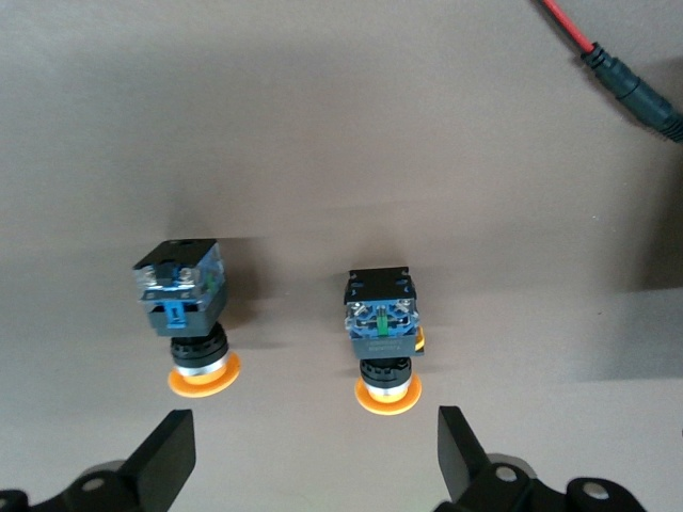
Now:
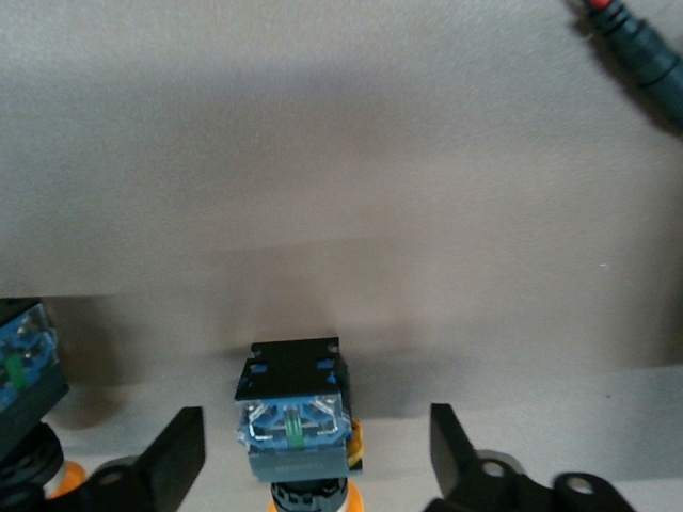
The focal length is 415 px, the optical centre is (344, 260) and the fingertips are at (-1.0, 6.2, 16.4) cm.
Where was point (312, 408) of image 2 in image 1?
[395, 308]
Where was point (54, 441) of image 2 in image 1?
[224, 332]
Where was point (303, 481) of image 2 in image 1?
[385, 359]
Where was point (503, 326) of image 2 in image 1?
[522, 260]
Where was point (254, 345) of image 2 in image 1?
[351, 271]
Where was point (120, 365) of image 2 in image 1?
[261, 285]
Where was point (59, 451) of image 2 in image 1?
[226, 339]
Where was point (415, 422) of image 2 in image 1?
[458, 329]
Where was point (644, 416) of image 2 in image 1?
[626, 330]
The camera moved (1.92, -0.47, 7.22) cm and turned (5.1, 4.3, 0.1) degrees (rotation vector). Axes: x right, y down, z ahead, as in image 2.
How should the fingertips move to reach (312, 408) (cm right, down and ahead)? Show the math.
Same point in image 1: (395, 308)
Lens distortion: small
Corrected for the turn = (395, 308) rotated by (-5.1, -4.3, -0.1) degrees = (364, 345)
Parallax in y = 345 − 408 = -63 px
Pixels from centre = 345 − 260 = 85 px
Depth = (focal length × move down − pixels from centre × move ahead) ÷ parallax = (415 × (-0.47) − 85 × 7.22) ÷ (-63) = (-195.05 − 613.7) ÷ (-63) = -808.75 ÷ (-63) = 12.8 cm
Right of the camera = (x − centre x) × depth ÷ focal length = (312 − 344) × 12.8 ÷ 415 = -1.0 cm
Down from the camera = (y − centre y) × depth ÷ focal length = (408 − 260) × 12.8 ÷ 415 = 4.6 cm
Offset = (right, down, depth) − fingertips = (-1.0, 4.6, 12.8) − (-1.0, 6.2, 16.4) = (0.0, -1.6, -3.6) cm
Between the fingers? no
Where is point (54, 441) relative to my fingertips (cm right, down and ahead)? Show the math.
Same point in image 1: (224, 332)
Lens distortion: small
Corrected for the turn = (224, 332) rotated by (-5.1, -4.3, -0.1) degrees = (187, 373)
Parallax in x = 187 − 54 = 133 px
Pixels from centre = 187 − 344 = -157 px
Depth = (focal length × move right − pixels from centre × move ahead) ÷ parallax = (415 × 1.92 − (-157) × 7.22) ÷ 133 = (796.8 − (-1133.54)) ÷ 133 = 1930.34 ÷ 133 = 14.5 cm
Right of the camera ≈ -10.3 cm
Down from the camera ≈ 6.4 cm
Offset = (right, down, depth) − fingertips = (-10.3, 6.4, 14.5) − (-1.0, 6.2, 16.4) = (-9.3, 0.2, -1.9) cm
Between the fingers? no
